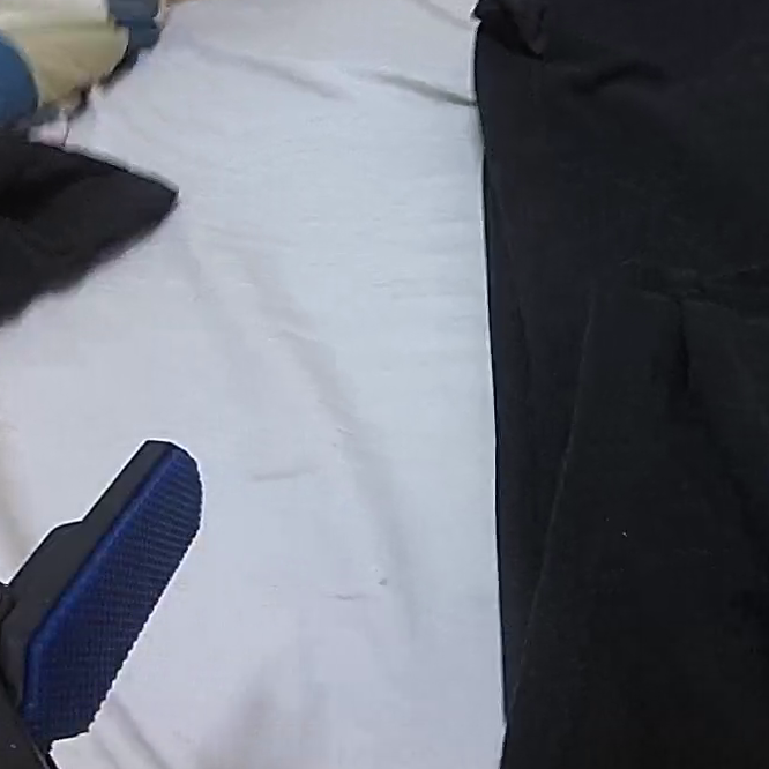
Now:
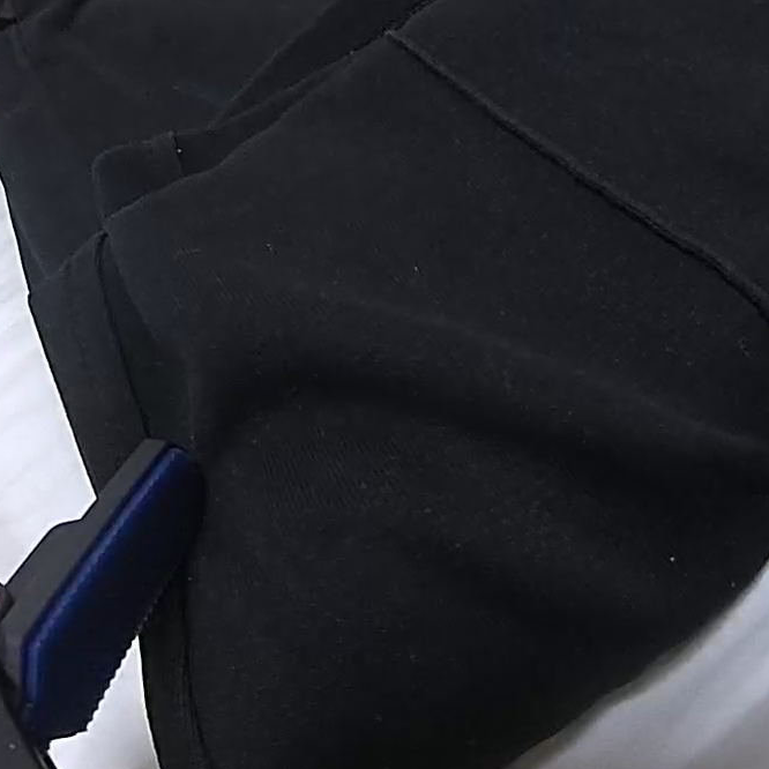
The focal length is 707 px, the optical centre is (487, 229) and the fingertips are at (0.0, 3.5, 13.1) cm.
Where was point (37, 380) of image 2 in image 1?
[462, 372]
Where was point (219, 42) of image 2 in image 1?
[723, 200]
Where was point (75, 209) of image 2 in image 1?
[558, 266]
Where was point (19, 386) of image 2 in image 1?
[442, 368]
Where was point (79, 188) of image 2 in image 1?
[566, 251]
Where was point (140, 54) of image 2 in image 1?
[648, 164]
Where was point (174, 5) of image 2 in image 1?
[691, 139]
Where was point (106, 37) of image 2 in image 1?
[620, 126]
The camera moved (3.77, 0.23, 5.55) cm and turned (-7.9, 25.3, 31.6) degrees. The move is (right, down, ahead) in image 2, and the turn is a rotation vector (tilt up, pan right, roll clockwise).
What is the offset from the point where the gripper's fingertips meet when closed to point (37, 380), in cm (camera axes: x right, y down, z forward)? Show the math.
Match in image 1: (462, 372)
Lens distortion: too large to triangulate
Estimated depth ≈ 16.0 cm
Right of the camera ≈ -12.2 cm
Down from the camera ≈ 4.1 cm
From the fingertips = (right, down, depth) − fingertips = (-12.2, 4.1, 16.0) − (0.0, 3.5, 13.1) = (-12.2, 0.6, 2.9) cm
Between the fingers? no
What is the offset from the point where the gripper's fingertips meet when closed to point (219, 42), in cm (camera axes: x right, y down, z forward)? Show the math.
Match in image 1: (723, 200)
Lens distortion: too large to triangulate
Estimated depth ≈ 21.7 cm
Right of the camera ≈ -8.9 cm
Down from the camera ≈ -6.2 cm
From the fingertips = (right, down, depth) − fingertips = (-8.9, -6.2, 21.7) − (0.0, 3.5, 13.1) = (-8.9, -9.7, 8.6) cm
Between the fingers? no
